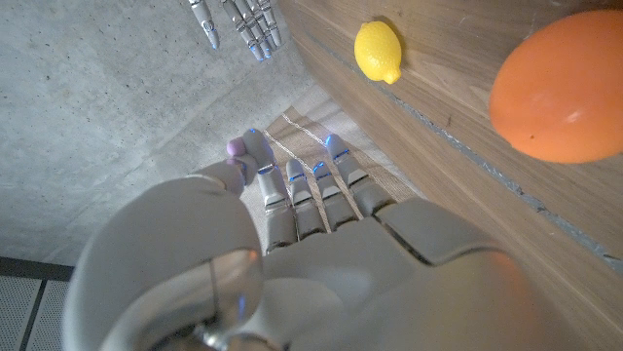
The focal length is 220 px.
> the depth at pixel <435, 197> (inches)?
18.7 in or so.
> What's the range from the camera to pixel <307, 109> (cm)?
Roughly 85.0 cm from the viewpoint.
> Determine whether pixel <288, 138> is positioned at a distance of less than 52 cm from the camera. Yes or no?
No.
